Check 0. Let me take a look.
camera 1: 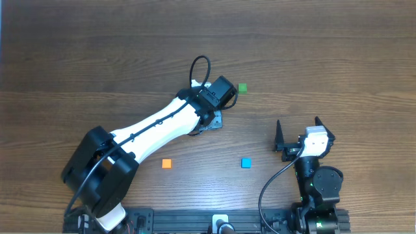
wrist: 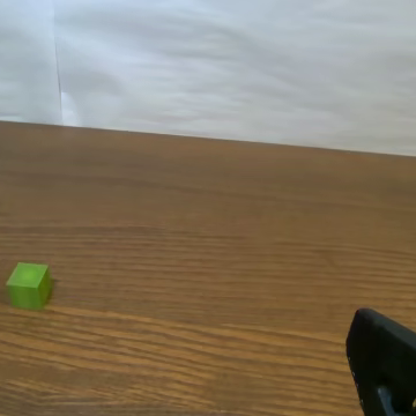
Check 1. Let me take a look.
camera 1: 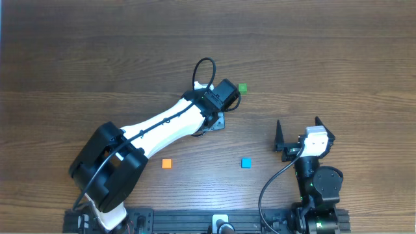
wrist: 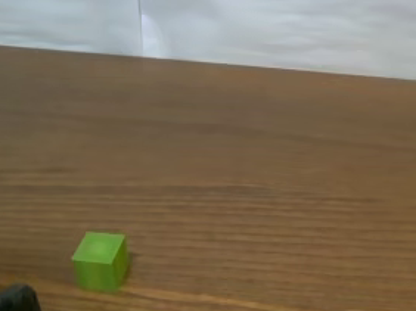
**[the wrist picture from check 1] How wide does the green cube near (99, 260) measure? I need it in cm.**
3.5

